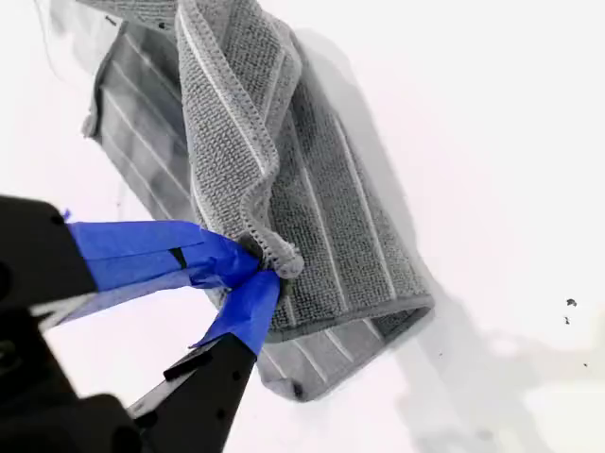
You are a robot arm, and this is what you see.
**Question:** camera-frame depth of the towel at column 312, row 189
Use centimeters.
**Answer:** 21.8 centimeters

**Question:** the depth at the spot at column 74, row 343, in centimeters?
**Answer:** 46.2 centimeters

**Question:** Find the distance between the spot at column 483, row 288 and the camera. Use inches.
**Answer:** 8.3 inches

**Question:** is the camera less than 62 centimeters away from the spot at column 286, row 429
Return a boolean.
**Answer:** True

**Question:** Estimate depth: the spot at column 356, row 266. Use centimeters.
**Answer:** 20.9 centimeters

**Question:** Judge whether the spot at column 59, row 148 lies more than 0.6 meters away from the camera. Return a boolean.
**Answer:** False

